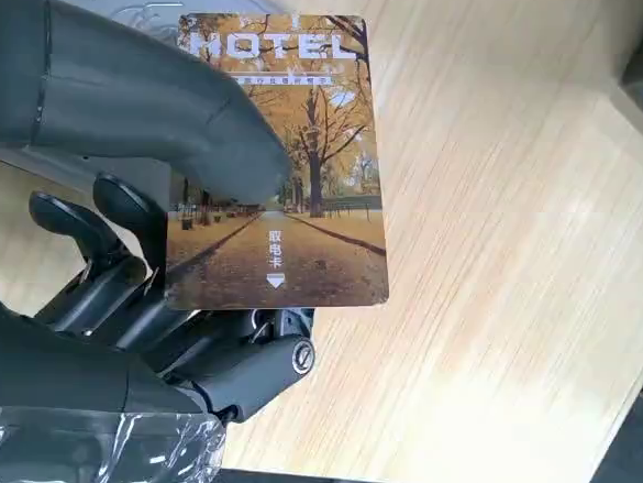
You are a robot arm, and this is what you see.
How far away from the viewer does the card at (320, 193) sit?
123 mm
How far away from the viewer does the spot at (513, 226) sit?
280 mm
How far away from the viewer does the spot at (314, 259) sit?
119 mm
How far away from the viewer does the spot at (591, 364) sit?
389 mm
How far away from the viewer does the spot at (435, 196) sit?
239 mm
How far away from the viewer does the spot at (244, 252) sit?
117 mm
